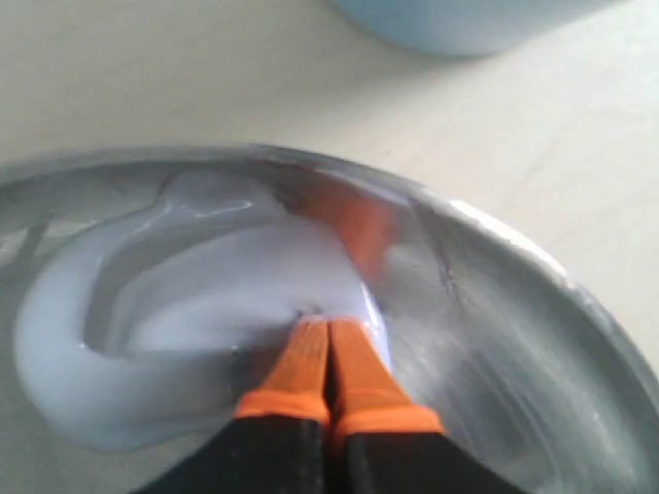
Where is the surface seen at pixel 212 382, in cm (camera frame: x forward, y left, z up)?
(12.0, 2.7, -3.7)

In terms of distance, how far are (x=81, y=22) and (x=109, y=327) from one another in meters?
0.067

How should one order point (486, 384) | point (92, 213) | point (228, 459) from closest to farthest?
point (228, 459), point (92, 213), point (486, 384)

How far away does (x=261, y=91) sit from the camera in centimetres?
11.4

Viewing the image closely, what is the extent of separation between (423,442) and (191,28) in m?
0.094

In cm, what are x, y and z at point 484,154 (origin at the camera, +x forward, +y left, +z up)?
(12.0, -3.7, 1.6)

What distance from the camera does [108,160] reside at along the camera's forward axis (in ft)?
0.328

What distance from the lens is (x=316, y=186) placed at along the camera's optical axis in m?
0.109

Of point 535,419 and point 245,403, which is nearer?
point 245,403

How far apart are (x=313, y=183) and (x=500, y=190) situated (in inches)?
1.84

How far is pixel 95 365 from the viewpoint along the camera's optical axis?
11.7 centimetres

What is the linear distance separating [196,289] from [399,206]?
0.162 ft

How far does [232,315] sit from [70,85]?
0.202ft

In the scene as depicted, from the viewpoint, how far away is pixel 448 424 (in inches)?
5.13

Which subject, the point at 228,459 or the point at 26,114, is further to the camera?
the point at 26,114

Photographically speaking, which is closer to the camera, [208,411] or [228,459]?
[228,459]

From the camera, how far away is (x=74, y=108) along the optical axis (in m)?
0.112

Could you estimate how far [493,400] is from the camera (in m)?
0.129

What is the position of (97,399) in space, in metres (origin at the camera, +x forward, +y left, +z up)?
(0.118, 0.053, -0.041)

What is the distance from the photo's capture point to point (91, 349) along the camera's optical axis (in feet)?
0.382

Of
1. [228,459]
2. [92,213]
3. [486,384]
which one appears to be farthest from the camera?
[486,384]

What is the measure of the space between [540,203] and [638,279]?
0.111 feet

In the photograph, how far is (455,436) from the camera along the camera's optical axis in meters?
0.131
